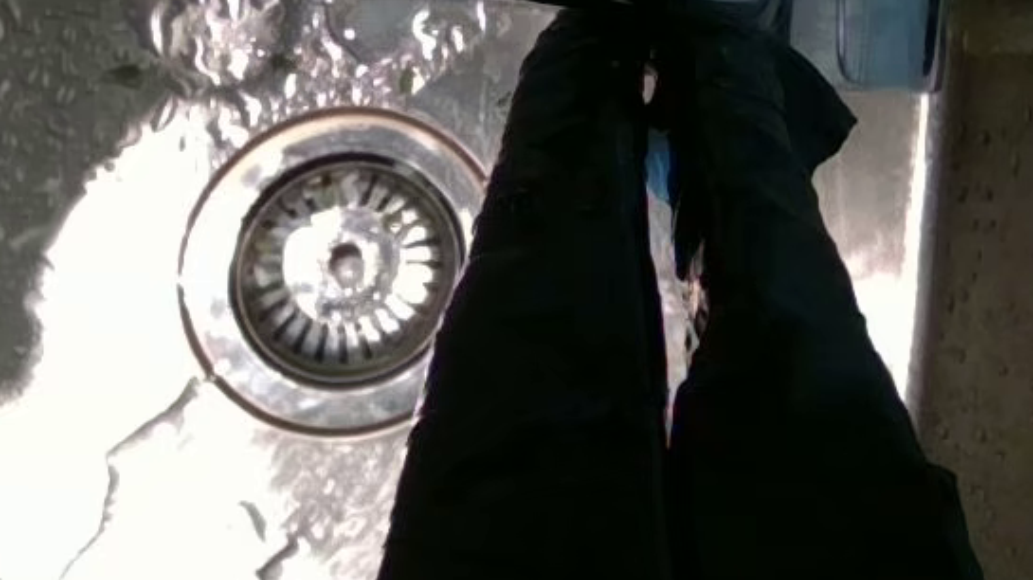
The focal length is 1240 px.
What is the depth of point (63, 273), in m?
0.410
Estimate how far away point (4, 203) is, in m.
0.402
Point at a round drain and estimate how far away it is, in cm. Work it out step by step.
Location: (332, 217)
Endpoints: (270, 418), (367, 113)
Size in pixels = sqrt((367 - 270)**2 + (418 - 113)**2) = 320 px
Real size ~ 11.3 cm
Distance = focal length * real size / size in pixels = 1240 * 11.3 / 320 = 43.8 cm
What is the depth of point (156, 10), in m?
0.409
